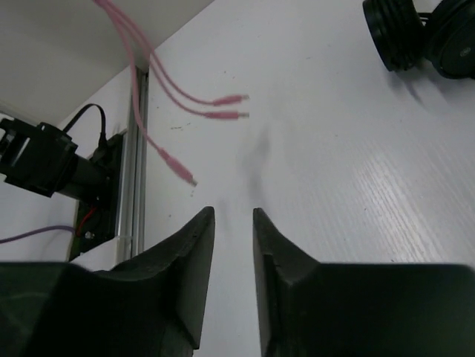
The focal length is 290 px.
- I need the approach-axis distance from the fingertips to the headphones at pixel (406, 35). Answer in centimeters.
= 15.0
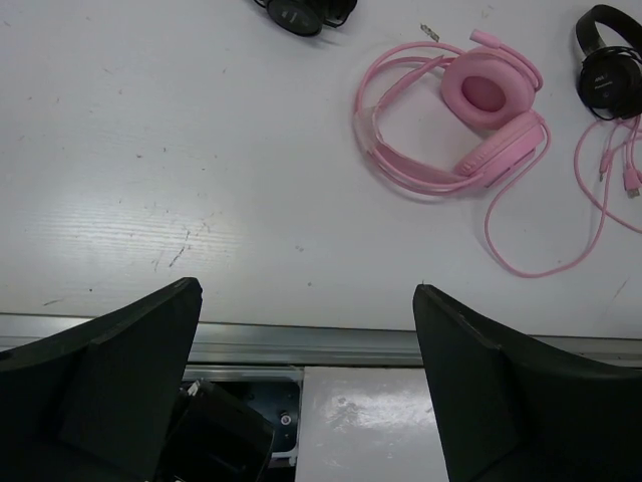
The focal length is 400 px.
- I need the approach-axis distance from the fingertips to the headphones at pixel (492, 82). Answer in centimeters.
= 34.2
